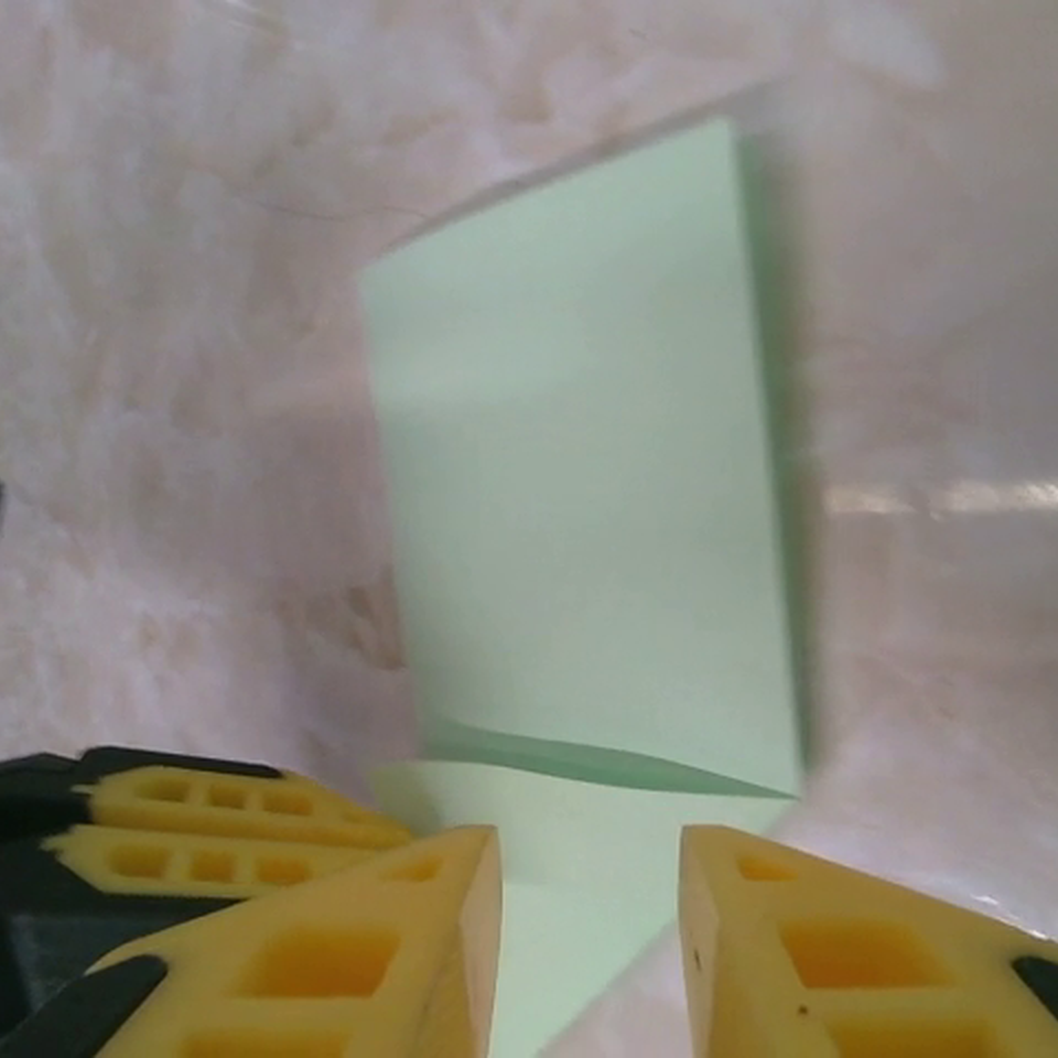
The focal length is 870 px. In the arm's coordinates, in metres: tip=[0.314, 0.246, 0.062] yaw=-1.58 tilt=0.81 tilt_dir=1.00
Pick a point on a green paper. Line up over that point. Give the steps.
Green paper: pixel (569, 373)
Where the gripper would land: (816, 753)
Error right in the picture ~ -0.048 m
Error up in the picture ~ 0.062 m
Picture right, in the arm's axes = (cos(yaw), sin(yaw)) = (cos(-1.58), sin(-1.58)) = (-0.009, -1.000)
Picture up, in the arm's axes = (-sin(yaw), cos(yaw)) = (1.000, -0.009)
Move = error right * picture right + error up * picture up = -0.048 * (-0.009, -1.000) + 0.062 * (1.000, -0.009) = (0.062, 0.047) m
New position = tip + move = (0.314, 0.246) + (0.062, 0.047) = (0.376, 0.293) m
Distance to move = sqrt(0.062**2 + 0.047**2) = 0.078 m
Lined up to begin with (within 0.02 m)? 0.078 >= 0.02, so no
